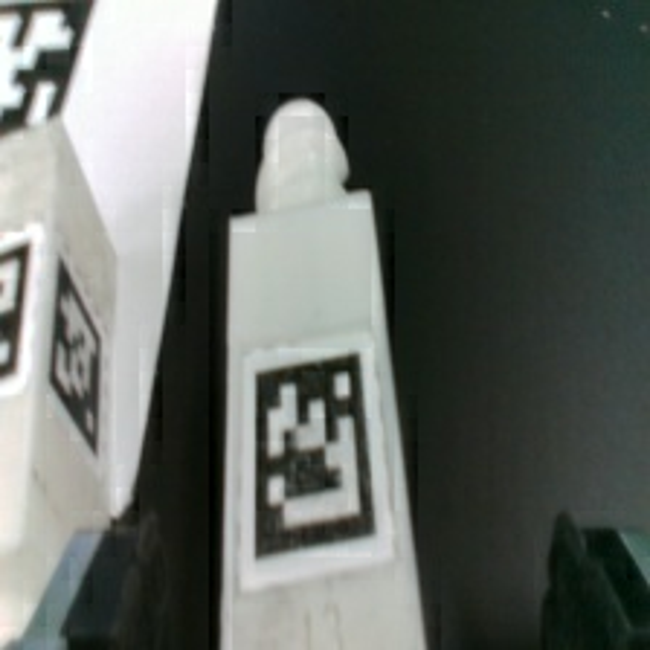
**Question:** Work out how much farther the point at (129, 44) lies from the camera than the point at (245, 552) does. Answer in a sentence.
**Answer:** In this image, the point at (129, 44) is behind the point at (245, 552) by roughly 9.7 cm.

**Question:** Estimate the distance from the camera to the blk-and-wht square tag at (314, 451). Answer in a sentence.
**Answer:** The blk-and-wht square tag at (314, 451) is at a depth of 7.8 cm.

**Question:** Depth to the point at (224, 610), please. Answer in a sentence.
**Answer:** The z-distance from the camera to the point at (224, 610) is 7.1 cm.

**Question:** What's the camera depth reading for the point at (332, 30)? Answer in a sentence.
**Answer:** The camera is separated from the point at (332, 30) by 16.4 cm.

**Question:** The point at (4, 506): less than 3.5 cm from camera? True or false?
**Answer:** False

